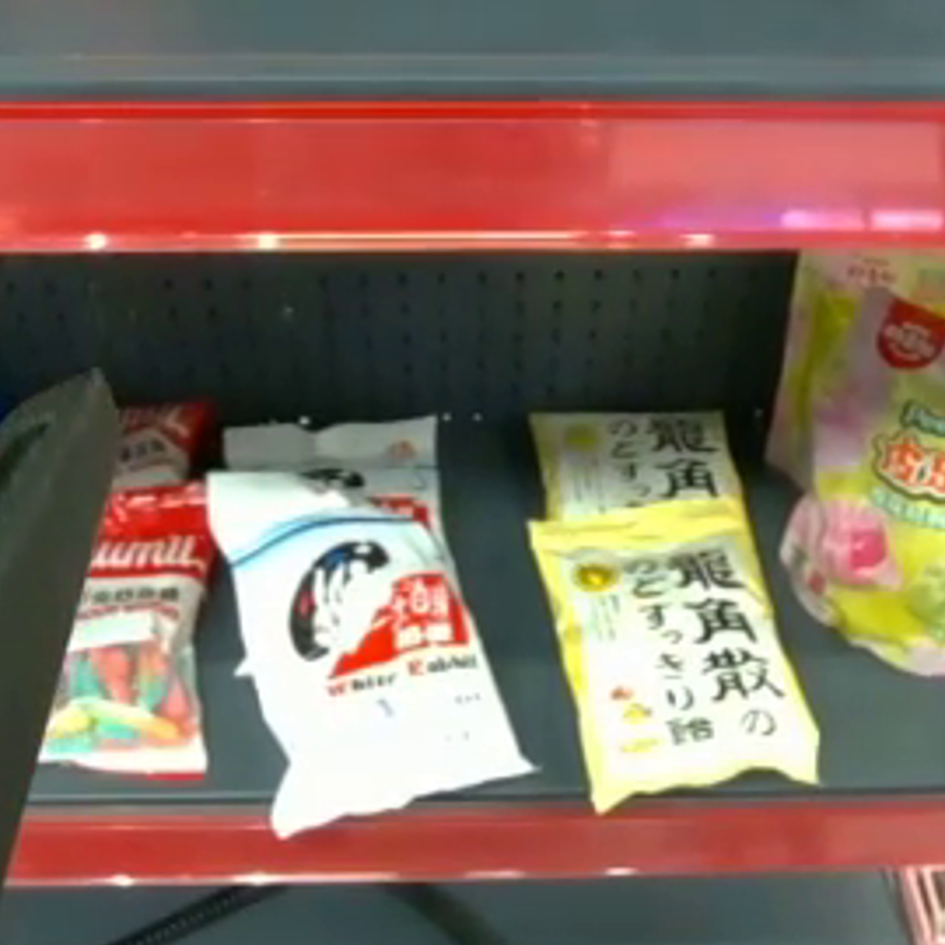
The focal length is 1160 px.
the pale yellow bag at [670, 610] physical width (cm) = 11.4
measured distance the pale yellow bag at [670, 610] to the white bag at [362, 645] (cm) = 16.8
